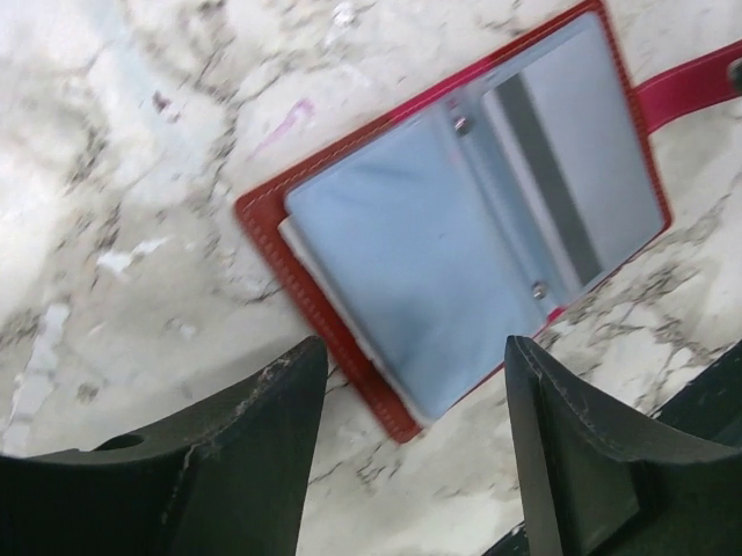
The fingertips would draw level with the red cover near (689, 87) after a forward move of 120 mm.
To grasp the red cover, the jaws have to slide right.
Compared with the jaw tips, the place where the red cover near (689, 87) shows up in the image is higher.
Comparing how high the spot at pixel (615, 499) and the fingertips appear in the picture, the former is lower.
